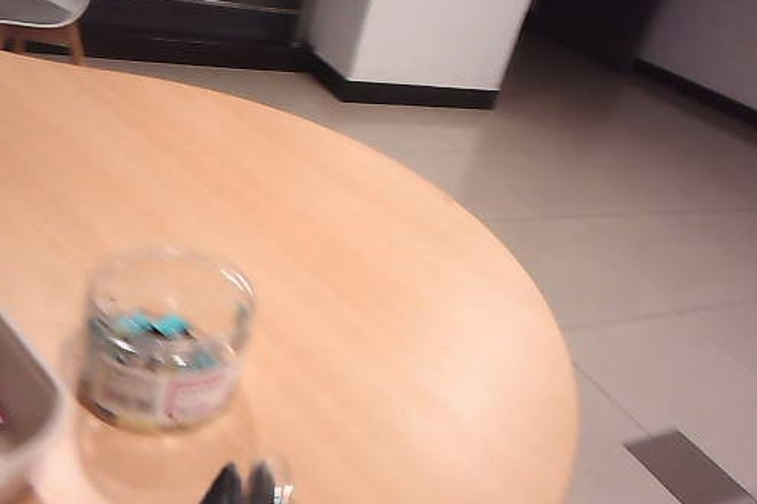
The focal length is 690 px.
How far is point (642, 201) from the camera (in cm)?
316.8
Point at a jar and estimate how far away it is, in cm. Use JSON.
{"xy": [169, 310], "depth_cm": 50.5}
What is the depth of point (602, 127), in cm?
406.8
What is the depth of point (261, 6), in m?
3.608
